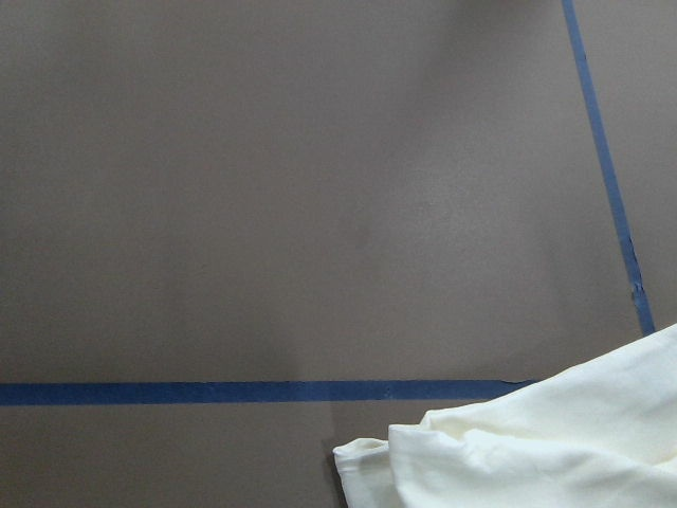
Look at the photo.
Prompt: Which one is farther, camera-wise: point <532, 477> or point <163, 56>?
Response: That would be point <163, 56>.

Prompt: Which one is farther, camera-wise: point <104, 470> or point <91, 175>?
Response: That would be point <91, 175>.

Prompt: Which one is farther, camera-wise: point <129, 340> or point <607, 233>?
Response: That would be point <607, 233>.

Prompt: Give an estimate of the distance between point <163, 56> and point <104, 470>.
Response: roughly 23.4 centimeters

